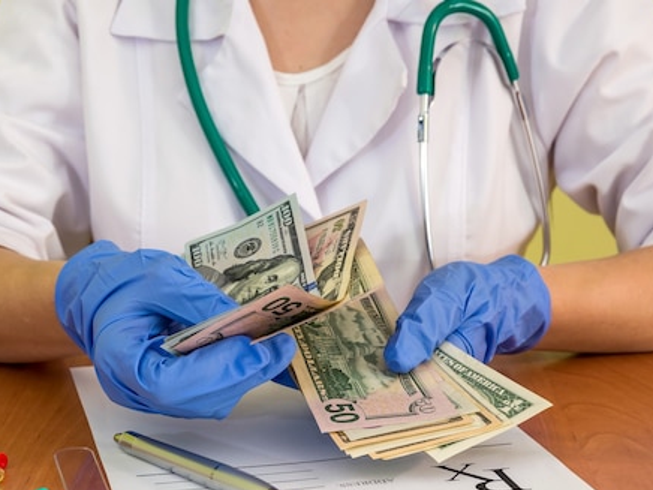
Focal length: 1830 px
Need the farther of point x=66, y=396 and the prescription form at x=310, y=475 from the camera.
point x=66, y=396
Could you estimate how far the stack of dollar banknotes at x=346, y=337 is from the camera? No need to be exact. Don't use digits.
four feet
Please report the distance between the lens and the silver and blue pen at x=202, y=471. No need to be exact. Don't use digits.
four feet
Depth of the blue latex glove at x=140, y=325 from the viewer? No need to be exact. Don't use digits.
four feet
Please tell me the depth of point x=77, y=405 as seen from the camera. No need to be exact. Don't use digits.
four feet
